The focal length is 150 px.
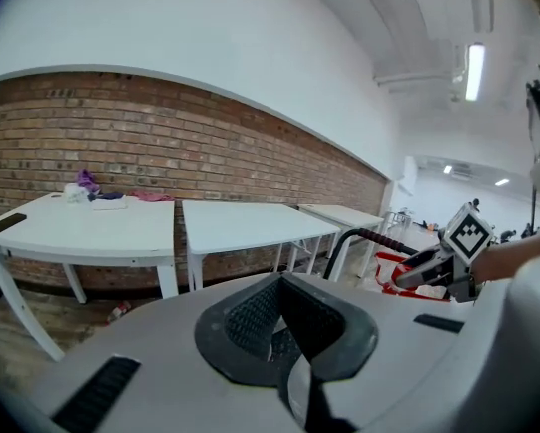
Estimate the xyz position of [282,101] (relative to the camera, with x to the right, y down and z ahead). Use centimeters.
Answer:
(8.2, -77.6, 85.0)

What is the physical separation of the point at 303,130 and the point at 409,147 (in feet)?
9.964

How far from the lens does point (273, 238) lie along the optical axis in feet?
1.911

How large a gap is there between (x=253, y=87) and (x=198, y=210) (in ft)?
2.579

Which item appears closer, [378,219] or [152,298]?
[152,298]

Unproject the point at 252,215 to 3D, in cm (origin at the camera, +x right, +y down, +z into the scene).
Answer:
(-9.9, -0.5, 83.2)

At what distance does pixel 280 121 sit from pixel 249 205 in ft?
2.312

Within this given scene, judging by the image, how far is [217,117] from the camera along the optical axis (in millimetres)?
801

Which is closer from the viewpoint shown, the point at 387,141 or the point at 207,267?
the point at 207,267

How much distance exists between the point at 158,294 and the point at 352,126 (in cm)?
237.3

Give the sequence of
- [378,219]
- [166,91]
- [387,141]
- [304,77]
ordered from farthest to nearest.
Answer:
1. [387,141]
2. [378,219]
3. [304,77]
4. [166,91]

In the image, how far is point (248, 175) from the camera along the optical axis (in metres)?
1.050

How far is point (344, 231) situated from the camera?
3.387 feet

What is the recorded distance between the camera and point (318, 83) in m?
0.940

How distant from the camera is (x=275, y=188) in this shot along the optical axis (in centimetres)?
122.2

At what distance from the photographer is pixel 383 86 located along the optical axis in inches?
57.47

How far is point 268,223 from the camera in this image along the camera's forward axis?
2.438 feet

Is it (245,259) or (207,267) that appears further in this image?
(245,259)

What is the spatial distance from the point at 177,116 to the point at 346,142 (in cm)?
152.4

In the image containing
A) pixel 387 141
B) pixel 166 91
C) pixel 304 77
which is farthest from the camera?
pixel 387 141

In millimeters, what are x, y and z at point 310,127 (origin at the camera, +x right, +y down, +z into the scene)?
(323, -703, 1048)

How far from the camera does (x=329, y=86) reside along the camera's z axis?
3.308 ft

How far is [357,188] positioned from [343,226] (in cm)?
136.5
